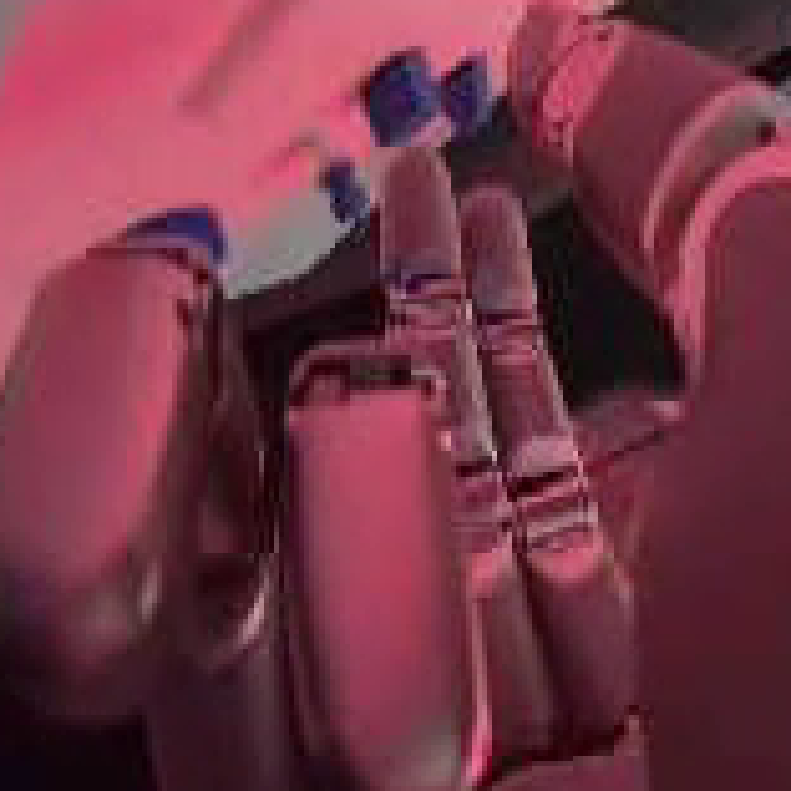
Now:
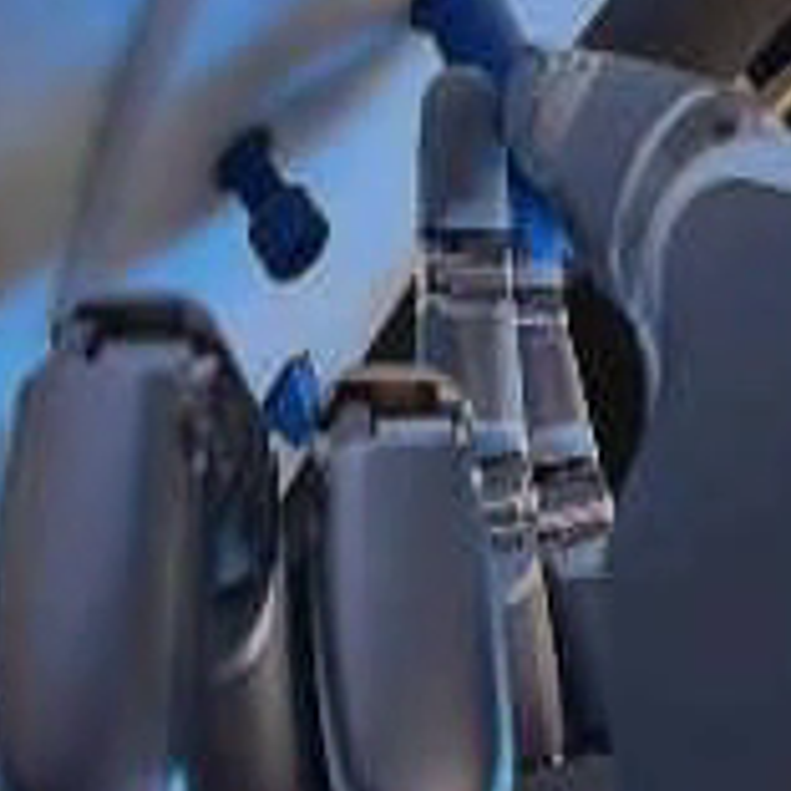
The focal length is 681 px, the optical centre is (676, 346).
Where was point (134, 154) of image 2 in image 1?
out of view
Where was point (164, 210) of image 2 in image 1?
out of view
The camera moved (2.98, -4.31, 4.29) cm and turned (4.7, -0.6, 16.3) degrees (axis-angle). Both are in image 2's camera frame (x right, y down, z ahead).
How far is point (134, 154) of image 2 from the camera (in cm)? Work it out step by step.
Same point in image 1: out of view, so can't triangulate
Depth by eye ≈ 8.5 cm
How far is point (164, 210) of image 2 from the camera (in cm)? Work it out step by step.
Same point in image 1: out of view, so can't triangulate
Depth by eye ≈ 9.8 cm
